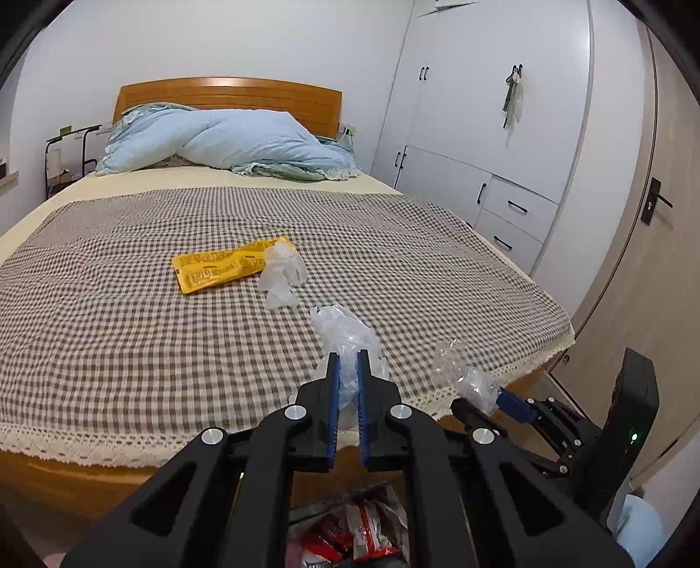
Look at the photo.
### please estimate depth for the plastic bag near (345, 336)
13.3cm

### please estimate depth for the spot at pixel (173, 135)
98.9cm

### please estimate depth for the spot at pixel (203, 85)
124.1cm

### please estimate depth for the spot at pixel (368, 432)
7.2cm

### please estimate depth for the spot at pixel (166, 392)
20.0cm

### please estimate depth for the spot at pixel (230, 230)
51.3cm

